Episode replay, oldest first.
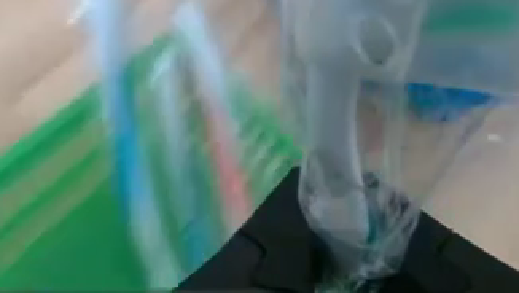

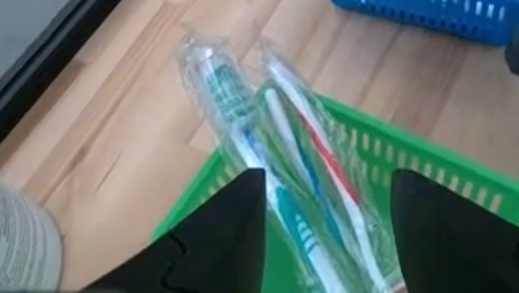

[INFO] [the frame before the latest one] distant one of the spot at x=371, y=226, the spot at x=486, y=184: the spot at x=486, y=184
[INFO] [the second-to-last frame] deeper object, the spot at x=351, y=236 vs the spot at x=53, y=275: the spot at x=53, y=275
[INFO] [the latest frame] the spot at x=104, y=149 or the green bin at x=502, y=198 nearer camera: the green bin at x=502, y=198
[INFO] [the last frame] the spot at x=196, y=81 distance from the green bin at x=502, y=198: 15.2 cm
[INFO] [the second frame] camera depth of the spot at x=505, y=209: 23.6 cm
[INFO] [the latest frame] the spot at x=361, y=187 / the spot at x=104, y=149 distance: 18.8 cm
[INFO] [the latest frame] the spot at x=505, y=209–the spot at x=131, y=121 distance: 24.3 cm
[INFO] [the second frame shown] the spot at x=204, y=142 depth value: 34.1 cm
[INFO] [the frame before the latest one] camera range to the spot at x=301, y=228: 7.8 cm
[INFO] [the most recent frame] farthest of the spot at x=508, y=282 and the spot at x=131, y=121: the spot at x=131, y=121
